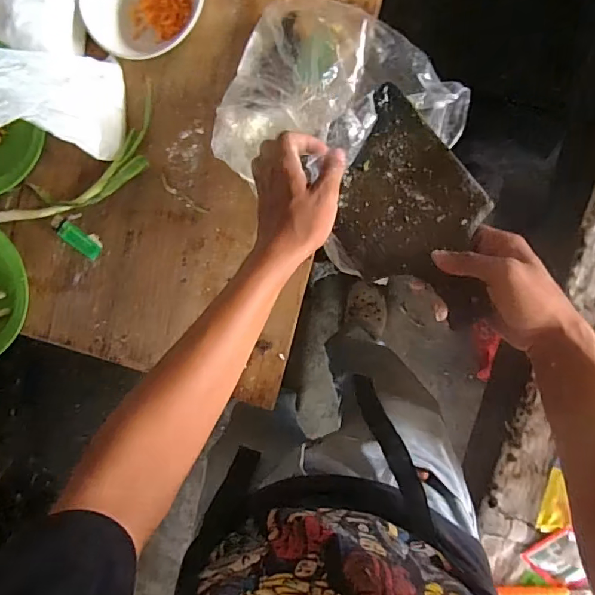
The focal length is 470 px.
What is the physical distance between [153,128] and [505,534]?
28.04 inches

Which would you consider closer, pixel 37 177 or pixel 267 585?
pixel 267 585

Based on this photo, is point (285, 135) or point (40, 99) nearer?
point (285, 135)

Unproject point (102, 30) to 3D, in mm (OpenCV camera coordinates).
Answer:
(-249, -341, 571)

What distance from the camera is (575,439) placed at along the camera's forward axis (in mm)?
410

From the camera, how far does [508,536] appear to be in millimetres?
655

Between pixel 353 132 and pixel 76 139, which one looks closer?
pixel 353 132

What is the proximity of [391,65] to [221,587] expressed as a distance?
21.26 inches

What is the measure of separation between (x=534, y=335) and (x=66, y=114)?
566 millimetres

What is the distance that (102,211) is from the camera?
637 mm

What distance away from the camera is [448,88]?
556mm

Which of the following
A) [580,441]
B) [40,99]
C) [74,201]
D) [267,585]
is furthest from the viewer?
[74,201]

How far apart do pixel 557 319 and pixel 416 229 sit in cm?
14.5

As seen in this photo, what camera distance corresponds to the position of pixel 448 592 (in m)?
0.318

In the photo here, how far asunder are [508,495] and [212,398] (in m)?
0.458

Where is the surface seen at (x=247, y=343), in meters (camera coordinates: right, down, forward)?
(-0.046, 0.040, 0.421)

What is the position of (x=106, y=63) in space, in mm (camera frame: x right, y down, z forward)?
(-252, -308, 590)

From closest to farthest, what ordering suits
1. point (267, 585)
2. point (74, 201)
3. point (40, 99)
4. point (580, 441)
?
1. point (267, 585)
2. point (580, 441)
3. point (40, 99)
4. point (74, 201)

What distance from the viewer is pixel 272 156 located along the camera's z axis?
450 mm

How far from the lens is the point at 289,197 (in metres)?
0.422

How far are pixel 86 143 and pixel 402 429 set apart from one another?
0.550 m

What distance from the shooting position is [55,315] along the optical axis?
662mm

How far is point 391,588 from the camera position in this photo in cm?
28.8
